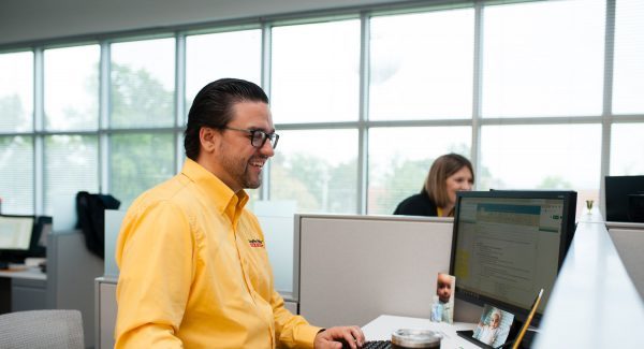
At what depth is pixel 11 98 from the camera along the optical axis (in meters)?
6.16

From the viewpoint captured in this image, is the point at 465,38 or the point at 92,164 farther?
the point at 92,164

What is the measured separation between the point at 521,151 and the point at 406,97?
1028 mm

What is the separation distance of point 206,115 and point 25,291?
348 centimetres

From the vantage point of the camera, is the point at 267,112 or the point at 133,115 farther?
the point at 133,115

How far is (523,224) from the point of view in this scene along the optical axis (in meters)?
1.32

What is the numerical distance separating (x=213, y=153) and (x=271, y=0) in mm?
3666

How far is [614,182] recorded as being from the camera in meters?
1.95

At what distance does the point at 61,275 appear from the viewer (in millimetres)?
3863

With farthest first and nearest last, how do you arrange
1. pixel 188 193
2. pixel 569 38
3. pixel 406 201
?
pixel 569 38, pixel 406 201, pixel 188 193

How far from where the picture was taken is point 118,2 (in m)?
5.29

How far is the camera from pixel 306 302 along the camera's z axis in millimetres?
1932

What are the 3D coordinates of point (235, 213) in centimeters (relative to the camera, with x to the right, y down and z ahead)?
(-23, 10, 144)

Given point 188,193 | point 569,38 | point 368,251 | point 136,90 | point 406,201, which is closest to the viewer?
point 188,193

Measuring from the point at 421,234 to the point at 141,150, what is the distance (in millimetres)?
4367

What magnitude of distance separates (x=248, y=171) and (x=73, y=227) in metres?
3.31

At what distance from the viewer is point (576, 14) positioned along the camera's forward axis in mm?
3986

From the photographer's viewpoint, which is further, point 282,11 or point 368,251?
point 282,11

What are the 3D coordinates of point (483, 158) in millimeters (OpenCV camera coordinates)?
(1306, -130, 4289)

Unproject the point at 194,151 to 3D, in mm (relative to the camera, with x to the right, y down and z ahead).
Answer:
(-340, -60, 1417)

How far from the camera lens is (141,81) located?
5.45 meters

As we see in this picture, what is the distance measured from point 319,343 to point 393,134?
3270mm

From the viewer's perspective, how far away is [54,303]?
3848mm
